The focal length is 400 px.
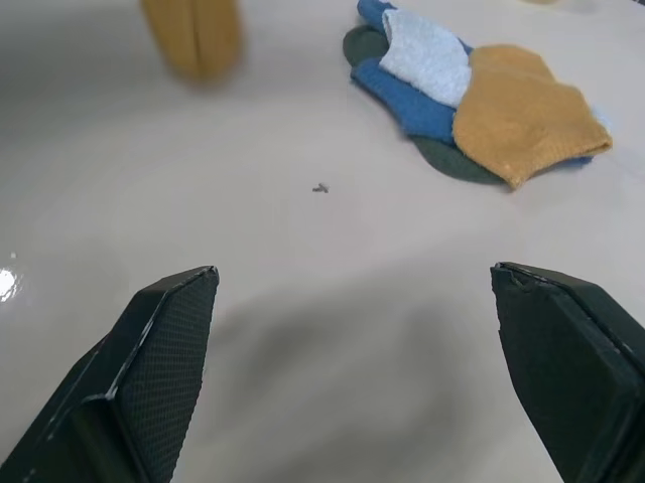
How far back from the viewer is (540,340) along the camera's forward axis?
0.250 feet

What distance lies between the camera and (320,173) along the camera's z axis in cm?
21.9

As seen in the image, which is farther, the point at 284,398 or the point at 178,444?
the point at 284,398

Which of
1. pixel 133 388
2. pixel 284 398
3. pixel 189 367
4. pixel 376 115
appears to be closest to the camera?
pixel 133 388

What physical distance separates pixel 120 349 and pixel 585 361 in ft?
0.25

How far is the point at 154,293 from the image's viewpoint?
0.08 m

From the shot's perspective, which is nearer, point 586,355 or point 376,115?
point 586,355

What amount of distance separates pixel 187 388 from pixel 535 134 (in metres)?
0.25

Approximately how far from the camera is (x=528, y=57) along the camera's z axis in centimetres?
31.9

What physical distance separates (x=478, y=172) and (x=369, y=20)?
166mm

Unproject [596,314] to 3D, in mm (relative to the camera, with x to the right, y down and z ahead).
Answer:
(48, 13, 67)

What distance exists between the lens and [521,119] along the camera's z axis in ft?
0.81

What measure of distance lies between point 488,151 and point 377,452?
183 millimetres

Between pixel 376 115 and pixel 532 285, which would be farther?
pixel 376 115

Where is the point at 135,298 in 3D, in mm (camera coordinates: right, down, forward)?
(-35, 11, 76)

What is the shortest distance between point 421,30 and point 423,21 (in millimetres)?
15

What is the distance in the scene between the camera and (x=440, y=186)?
0.757 feet

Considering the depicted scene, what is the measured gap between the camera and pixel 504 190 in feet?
0.78

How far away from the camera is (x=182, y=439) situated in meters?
0.08

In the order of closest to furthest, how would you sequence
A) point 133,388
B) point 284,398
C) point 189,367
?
point 133,388 → point 189,367 → point 284,398

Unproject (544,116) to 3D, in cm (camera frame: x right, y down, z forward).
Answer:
(14.4, -7.9, 24.9)

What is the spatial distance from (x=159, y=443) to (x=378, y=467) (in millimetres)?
83

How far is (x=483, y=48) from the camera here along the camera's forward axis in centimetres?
32.1
